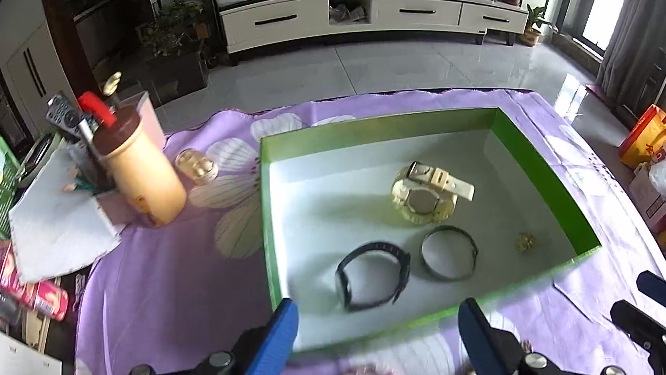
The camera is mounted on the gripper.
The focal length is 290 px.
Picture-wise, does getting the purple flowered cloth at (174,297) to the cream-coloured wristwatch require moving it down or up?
Up
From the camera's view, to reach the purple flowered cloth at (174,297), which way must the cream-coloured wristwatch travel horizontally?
Left
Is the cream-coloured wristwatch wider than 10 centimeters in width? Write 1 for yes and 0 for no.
0
